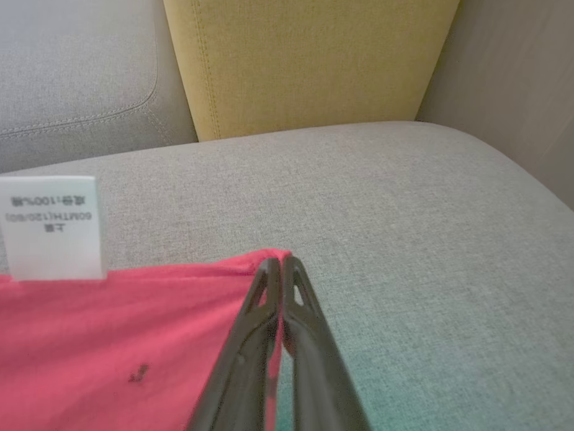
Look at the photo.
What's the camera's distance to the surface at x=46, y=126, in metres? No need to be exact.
Roughly 0.35 metres from the viewpoint.
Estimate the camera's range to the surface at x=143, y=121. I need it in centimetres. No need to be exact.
That's 39 centimetres.
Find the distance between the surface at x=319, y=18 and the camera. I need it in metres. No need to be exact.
It's roughly 0.30 metres from the lens.
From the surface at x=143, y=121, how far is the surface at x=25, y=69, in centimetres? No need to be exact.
My estimate is 17 centimetres.
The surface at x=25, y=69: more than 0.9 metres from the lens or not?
no
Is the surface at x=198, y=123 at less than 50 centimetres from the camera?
yes
